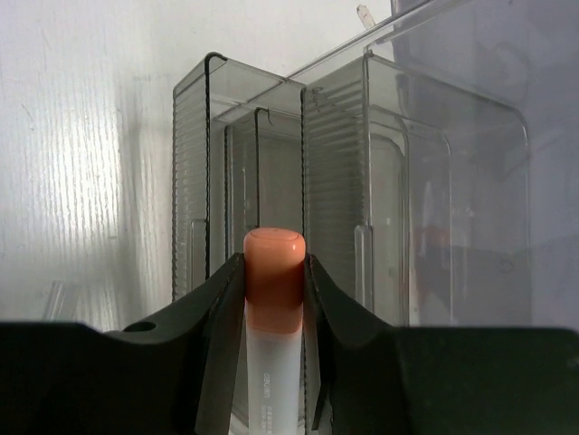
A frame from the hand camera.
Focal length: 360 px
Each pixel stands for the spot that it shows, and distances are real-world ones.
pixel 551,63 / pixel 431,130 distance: 126 millimeters
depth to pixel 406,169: 348 millimeters
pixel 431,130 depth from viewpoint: 339 millimeters
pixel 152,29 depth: 265 millimeters
